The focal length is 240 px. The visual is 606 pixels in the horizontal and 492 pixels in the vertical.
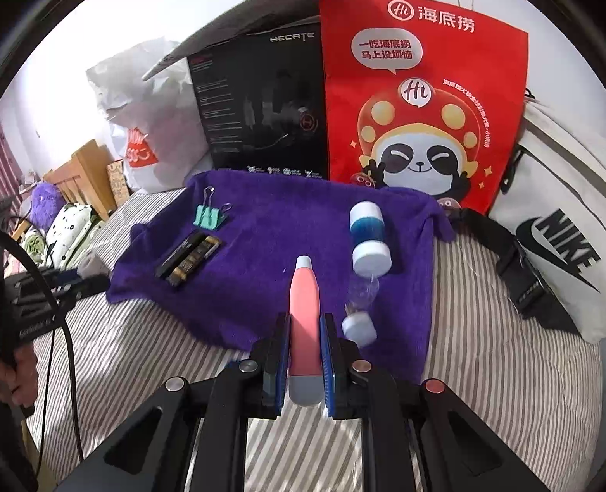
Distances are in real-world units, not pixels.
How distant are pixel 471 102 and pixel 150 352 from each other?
42.2 centimetres

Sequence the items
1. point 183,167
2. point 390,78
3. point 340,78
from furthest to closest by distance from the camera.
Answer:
point 183,167, point 340,78, point 390,78

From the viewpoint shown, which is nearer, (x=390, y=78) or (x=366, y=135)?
(x=390, y=78)

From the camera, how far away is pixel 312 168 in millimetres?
332

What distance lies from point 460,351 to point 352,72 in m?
0.297

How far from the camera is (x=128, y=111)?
24.2 cm

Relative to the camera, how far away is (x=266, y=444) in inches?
5.11

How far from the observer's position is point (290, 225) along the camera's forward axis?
0.283 metres

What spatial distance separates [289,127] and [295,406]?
1.043ft

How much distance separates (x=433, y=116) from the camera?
0.660 feet

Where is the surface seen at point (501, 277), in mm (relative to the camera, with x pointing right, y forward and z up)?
(227, 200, -32)

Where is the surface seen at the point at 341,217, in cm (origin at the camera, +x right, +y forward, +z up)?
(4.5, 27.8, 3.3)

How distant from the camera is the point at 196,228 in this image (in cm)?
30.0

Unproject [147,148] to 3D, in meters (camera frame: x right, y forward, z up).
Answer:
(-0.248, 0.301, 0.160)

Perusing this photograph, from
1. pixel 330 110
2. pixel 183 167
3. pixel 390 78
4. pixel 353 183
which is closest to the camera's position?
pixel 390 78

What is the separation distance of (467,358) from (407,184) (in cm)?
20.7

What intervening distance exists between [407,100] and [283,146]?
7.19 inches

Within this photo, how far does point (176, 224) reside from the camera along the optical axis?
299mm

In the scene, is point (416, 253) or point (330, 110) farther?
point (330, 110)

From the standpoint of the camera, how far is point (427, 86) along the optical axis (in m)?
0.183

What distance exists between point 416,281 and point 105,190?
3.309ft

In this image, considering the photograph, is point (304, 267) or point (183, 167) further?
point (183, 167)

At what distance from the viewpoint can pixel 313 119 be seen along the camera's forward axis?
0.908 feet
